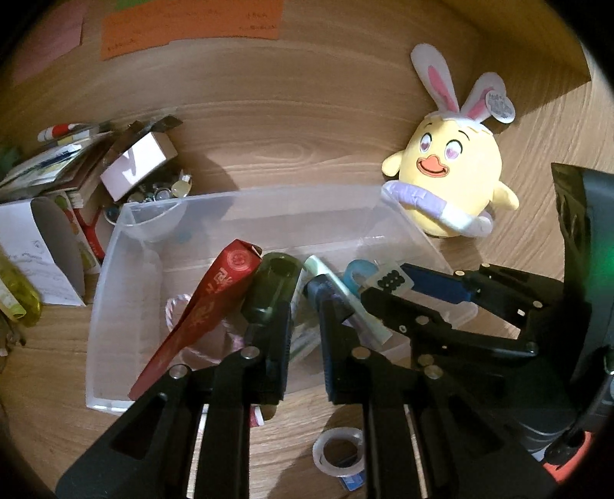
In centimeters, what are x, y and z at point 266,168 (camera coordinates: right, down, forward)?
(-5.6, -10.9, 30.6)

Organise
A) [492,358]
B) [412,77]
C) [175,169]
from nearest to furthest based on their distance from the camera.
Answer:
[492,358] < [175,169] < [412,77]

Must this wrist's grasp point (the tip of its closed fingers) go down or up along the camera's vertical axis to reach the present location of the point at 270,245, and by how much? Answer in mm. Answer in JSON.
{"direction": "up", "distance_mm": 38}

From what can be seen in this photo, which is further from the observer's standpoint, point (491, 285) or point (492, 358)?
point (491, 285)

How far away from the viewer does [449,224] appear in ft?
0.780

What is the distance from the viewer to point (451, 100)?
0.239 meters

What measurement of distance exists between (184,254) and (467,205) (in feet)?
1.071

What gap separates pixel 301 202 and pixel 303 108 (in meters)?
0.137

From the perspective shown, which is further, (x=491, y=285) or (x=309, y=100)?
(x=309, y=100)

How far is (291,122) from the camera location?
0.885 ft

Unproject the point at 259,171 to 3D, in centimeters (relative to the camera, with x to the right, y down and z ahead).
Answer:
(-6.4, -10.5, 30.6)

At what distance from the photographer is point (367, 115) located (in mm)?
289

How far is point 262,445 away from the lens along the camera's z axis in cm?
12.4

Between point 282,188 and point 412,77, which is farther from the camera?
point 412,77

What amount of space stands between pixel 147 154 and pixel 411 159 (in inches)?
12.48

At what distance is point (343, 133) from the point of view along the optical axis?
0.987ft

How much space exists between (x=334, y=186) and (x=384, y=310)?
13.4 centimetres

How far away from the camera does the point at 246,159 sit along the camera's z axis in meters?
0.287

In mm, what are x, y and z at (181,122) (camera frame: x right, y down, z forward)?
(-146, -147, 219)

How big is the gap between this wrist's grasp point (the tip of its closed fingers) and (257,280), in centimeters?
5.8

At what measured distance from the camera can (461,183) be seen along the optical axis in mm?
233

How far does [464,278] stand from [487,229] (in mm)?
167

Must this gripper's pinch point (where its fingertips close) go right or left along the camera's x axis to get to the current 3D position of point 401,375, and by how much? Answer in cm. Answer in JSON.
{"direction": "right", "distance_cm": 3.4}

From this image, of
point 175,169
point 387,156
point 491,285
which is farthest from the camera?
point 387,156

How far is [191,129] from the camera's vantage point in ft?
0.761

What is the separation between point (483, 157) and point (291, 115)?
249 millimetres

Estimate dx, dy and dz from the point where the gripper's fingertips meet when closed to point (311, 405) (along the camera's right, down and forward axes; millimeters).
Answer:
(4, 85, 21)
